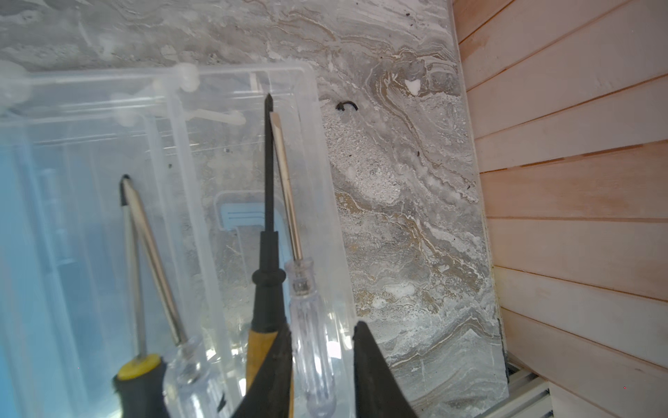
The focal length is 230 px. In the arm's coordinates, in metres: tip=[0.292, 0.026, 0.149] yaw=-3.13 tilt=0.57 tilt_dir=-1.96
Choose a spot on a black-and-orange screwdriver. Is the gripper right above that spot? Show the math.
Black-and-orange screwdriver: at (265, 307)
Spot straight below the gripper: (280, 267)
Gap right in the image: about -0.020 m
Gap up in the image: about 0.009 m (as if seen from straight overhead; perspective puts the point's pixel below the landing spot)
Image right, in the arm's axes = (cos(yaw), sin(yaw)) = (cos(-3.13), sin(-3.13)) = (-1.000, -0.012)
Image up, in the arm's axes = (-sin(yaw), cos(yaw)) = (0.012, -1.000)
Move = gap right * image right + gap up * image up = -0.020 * (-1.000, -0.012) + 0.009 * (0.012, -1.000) = (0.020, -0.009) m
New position = tip + move = (0.292, 0.026) + (0.020, -0.009) = (0.312, 0.017) m
Distance to move = sqrt(0.020^2 + (-0.009)^2) = 0.022 m
Lined up (within 0.02 m)? 0.022 >= 0.02, so no
